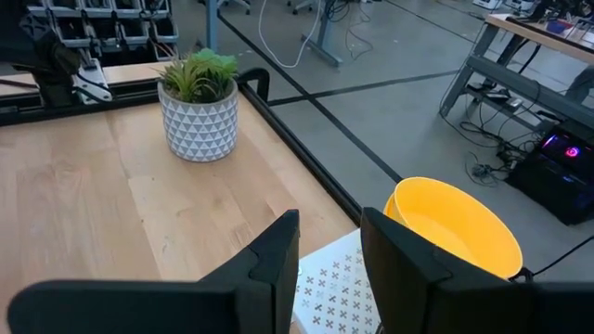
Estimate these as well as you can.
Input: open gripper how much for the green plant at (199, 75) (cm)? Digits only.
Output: 8
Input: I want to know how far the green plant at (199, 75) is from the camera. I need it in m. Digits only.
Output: 0.47
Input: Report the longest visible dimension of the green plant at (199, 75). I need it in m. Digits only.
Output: 0.12
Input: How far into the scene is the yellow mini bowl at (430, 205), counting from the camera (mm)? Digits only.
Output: 330
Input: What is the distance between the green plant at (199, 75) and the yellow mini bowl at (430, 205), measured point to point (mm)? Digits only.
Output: 383
